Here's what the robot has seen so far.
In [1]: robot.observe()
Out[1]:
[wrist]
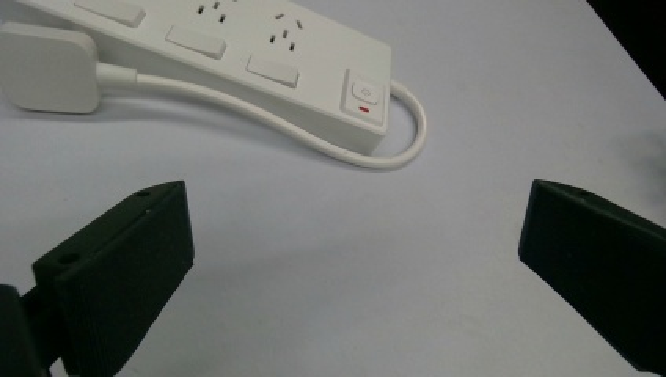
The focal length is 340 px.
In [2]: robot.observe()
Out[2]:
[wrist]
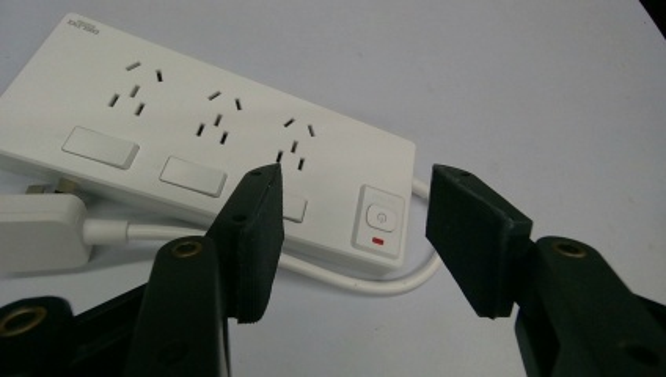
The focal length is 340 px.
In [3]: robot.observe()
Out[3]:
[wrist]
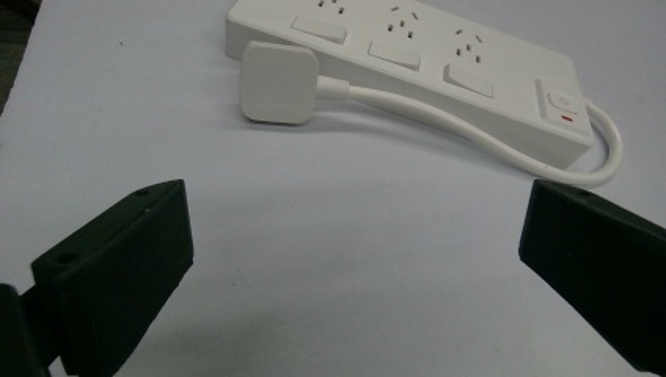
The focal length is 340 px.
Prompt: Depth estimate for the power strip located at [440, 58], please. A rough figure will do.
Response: 20 centimeters

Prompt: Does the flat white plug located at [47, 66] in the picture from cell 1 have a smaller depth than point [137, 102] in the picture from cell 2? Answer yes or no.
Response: yes

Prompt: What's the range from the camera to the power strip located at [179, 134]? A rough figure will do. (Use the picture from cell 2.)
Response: 18 centimeters

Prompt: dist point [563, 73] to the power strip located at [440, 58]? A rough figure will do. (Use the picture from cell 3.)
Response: 9 centimeters

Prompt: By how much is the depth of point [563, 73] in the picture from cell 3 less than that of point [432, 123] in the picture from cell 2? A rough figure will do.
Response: 5 centimeters

